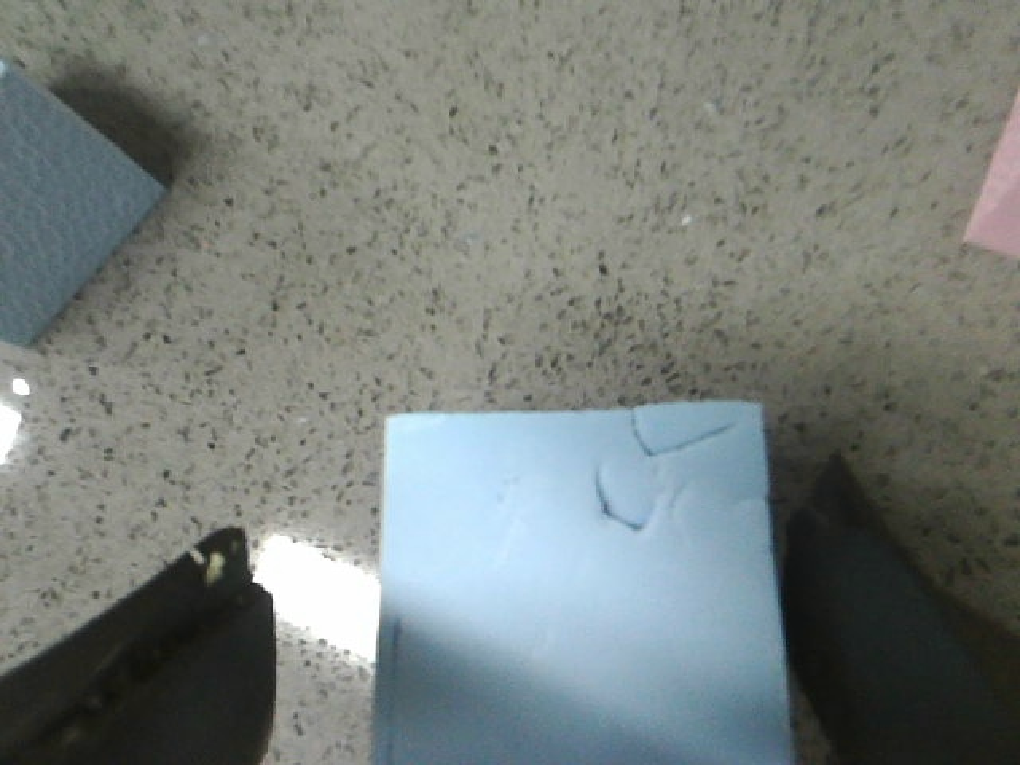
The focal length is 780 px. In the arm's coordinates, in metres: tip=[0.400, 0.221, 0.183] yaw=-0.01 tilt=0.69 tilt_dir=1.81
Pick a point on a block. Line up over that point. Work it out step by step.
Block: pixel (577, 582)
Going straight down, the gripper lands at: (525, 579)
Gap right in the image ≈ 0.008 m
Gap up in the image ≈ -0.001 m
Image right, in the arm's axes = (cos(yaw), sin(yaw)) = (cos(-0.01), sin(-0.01)) = (1.000, -0.010)
Image up, in the arm's axes = (-sin(yaw), cos(yaw)) = (0.010, 1.000)
Move = gap right * image right + gap up * image up = 0.008 * (1.000, -0.010) + (-0.001) * (0.010, 1.000) = (0.008, -0.001) m
New position = tip + move = (0.400, 0.221) + (0.008, -0.001) = (0.408, 0.220) m
Distance to move = sqrt(0.008^2 + (-0.001)^2) = 0.008 m
Lined up before moving (within 0.02 m)? 0.008 < 0.02, so yes
